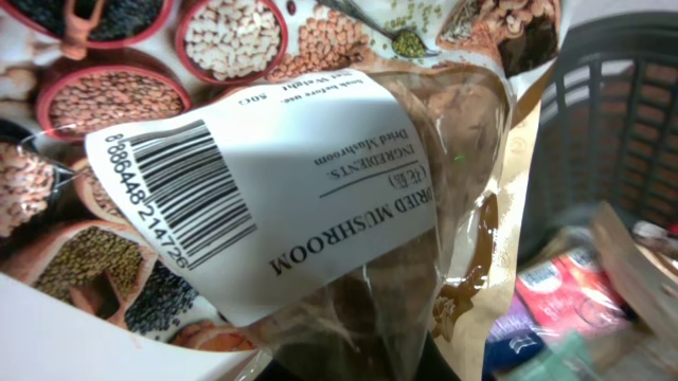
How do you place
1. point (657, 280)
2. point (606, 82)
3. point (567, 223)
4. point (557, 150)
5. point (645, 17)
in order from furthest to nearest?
point (567, 223), point (557, 150), point (606, 82), point (645, 17), point (657, 280)

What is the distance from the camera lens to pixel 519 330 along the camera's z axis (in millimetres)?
338

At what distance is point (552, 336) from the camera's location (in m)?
0.329

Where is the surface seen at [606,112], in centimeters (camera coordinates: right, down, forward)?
(27.3, -8.1, 35.1)

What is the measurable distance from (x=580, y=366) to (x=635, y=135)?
237mm

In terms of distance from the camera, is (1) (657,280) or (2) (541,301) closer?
(1) (657,280)

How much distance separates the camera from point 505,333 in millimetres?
340

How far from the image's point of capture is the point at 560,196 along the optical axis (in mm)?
421

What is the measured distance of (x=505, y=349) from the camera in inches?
13.32

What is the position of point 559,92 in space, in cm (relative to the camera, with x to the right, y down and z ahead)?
(22.6, -10.2, 35.3)

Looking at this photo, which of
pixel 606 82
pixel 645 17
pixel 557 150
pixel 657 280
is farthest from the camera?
pixel 557 150

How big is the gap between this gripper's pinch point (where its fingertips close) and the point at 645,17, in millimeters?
384

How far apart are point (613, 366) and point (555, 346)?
0.148ft

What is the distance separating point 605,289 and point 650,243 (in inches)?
3.44

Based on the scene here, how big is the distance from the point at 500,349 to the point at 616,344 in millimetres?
98

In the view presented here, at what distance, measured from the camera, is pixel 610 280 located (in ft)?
1.027

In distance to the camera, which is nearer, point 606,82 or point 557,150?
point 606,82

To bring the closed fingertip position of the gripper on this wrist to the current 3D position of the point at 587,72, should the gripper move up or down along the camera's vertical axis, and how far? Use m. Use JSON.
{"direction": "up", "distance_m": 0.151}

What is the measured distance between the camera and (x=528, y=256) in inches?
17.81

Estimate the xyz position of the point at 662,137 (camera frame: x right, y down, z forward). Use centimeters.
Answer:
(31.3, -5.3, 33.2)

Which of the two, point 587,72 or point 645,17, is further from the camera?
point 587,72

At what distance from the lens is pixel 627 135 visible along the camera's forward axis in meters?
0.355

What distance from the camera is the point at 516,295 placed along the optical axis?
35.4 centimetres

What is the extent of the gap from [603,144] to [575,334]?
0.205 metres

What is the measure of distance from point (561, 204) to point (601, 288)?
127mm

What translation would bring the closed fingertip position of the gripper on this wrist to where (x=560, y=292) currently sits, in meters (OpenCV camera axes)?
(0.219, 0.067, 0.244)
